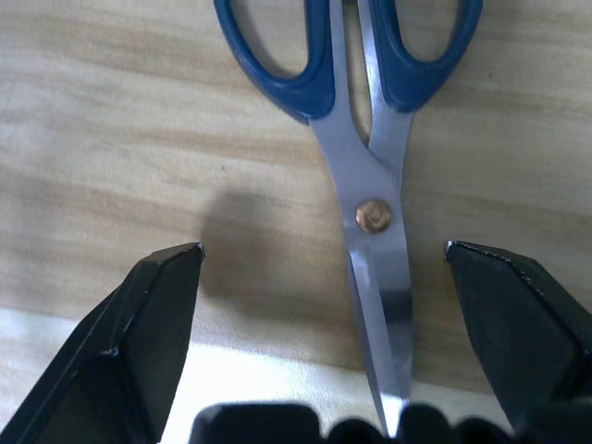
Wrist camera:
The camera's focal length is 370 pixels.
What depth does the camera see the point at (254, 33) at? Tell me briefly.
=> 4.6 in, roughly.
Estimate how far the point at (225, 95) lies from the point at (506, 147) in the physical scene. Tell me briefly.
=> About 3.5 in apart.
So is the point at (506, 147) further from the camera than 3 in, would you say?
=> yep
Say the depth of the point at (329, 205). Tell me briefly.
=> That's 4.4 in.
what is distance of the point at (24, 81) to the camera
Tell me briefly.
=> 4.7 in from the camera.
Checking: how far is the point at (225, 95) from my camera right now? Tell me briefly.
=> Approximately 4.6 in.
